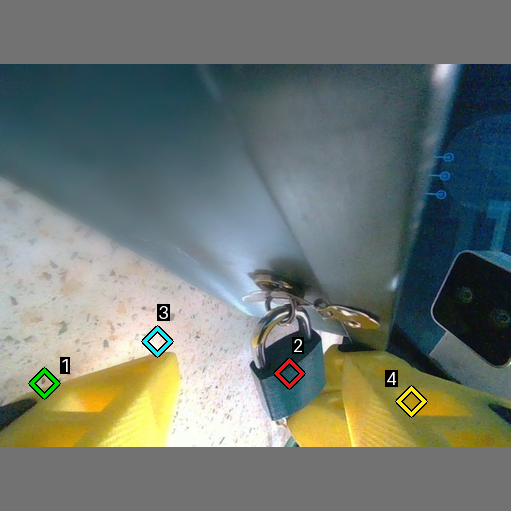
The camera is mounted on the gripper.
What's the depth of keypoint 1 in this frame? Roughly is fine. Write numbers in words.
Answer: eight centimetres
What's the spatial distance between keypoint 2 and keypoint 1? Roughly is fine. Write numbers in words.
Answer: seven centimetres
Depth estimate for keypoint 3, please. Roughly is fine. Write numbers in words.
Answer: twelve centimetres
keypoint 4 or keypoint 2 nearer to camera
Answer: keypoint 4
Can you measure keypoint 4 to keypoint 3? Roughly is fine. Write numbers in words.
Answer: nine centimetres
